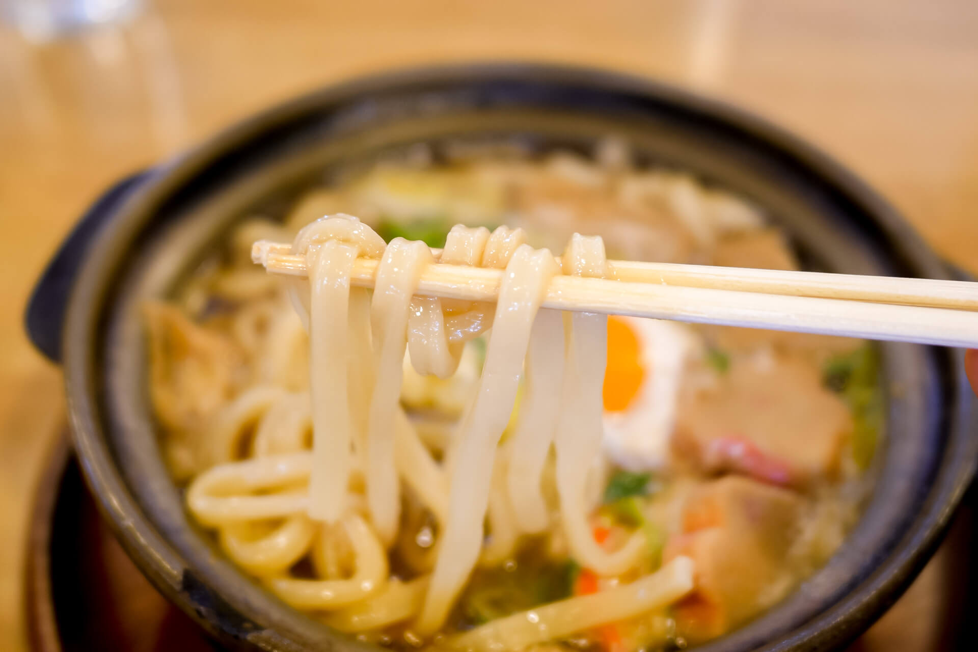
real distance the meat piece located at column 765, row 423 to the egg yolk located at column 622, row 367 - 4 cm
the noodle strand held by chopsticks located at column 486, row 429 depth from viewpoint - 18 cm
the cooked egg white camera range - 26 cm
